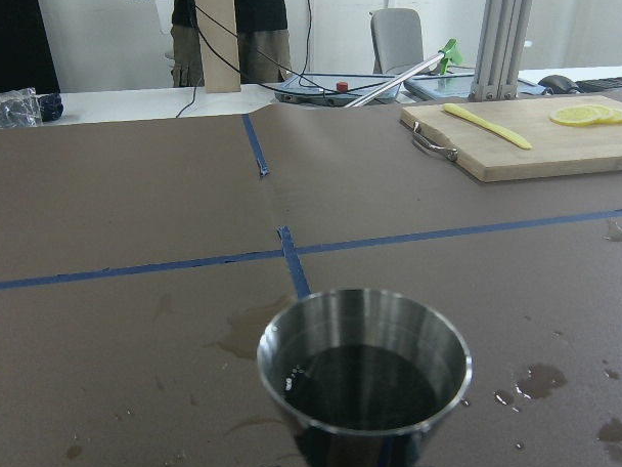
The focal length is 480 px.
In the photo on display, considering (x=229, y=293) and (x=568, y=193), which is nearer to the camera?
(x=229, y=293)

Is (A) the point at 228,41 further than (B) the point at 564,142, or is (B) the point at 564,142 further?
(A) the point at 228,41

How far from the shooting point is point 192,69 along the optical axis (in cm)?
157.6

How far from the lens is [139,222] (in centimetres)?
41.5

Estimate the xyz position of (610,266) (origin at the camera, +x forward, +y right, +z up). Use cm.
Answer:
(34.8, 22.0, -2.5)

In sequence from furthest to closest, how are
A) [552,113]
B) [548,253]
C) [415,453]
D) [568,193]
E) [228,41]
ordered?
[228,41] → [552,113] → [568,193] → [548,253] → [415,453]

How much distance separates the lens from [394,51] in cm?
208.1

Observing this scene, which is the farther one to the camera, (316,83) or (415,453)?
(316,83)

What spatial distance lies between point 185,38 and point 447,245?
1427 mm

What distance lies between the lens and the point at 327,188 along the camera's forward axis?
0.474m

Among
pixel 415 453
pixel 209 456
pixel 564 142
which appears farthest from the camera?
pixel 564 142

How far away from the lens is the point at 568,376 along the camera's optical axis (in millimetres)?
256

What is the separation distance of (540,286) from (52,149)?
557mm

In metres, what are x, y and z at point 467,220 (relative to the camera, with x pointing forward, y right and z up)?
(0.413, 0.136, 0.011)

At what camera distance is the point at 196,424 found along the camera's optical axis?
232mm

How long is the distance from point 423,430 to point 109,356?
0.661 feet

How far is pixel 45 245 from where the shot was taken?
38.3 cm

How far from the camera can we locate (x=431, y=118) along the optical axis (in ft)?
2.044

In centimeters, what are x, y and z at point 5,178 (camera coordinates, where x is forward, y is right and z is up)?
(50.4, -32.3, 5.8)

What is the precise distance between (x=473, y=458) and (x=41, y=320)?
265 mm

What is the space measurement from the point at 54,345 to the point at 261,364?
184 mm

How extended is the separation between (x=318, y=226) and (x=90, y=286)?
18.1 centimetres

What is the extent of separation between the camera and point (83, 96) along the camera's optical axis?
124.2 cm
